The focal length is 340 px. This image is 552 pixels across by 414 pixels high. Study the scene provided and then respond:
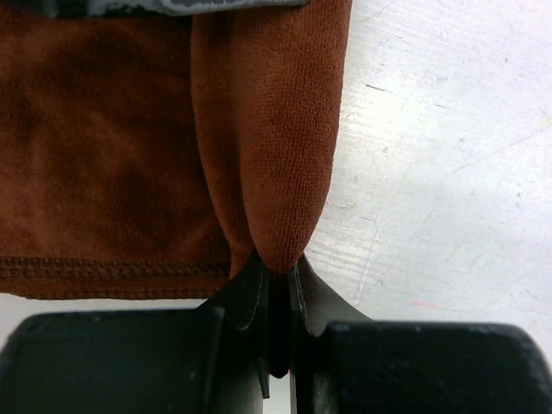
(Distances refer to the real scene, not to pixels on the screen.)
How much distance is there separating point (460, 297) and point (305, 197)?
0.127 m

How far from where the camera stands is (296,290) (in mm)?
94

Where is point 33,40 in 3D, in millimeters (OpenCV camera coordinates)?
(-103, -71, 139)

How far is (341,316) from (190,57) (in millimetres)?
123

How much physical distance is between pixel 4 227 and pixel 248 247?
114mm

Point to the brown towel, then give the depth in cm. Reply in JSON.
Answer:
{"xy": [268, 129], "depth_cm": 11.6}

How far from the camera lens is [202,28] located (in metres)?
0.127

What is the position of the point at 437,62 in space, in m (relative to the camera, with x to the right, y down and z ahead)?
(0.074, -0.072, 0.161)

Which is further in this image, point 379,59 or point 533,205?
point 533,205

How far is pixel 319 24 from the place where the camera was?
0.383 ft

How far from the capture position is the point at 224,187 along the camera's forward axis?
138mm

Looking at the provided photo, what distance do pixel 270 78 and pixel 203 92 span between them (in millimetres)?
31

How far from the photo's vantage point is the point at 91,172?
151 mm

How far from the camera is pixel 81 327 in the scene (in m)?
0.033

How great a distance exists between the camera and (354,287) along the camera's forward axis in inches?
7.12

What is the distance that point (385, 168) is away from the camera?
0.555ft

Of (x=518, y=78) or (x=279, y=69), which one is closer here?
(x=279, y=69)

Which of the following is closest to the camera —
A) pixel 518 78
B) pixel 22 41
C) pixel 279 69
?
pixel 279 69
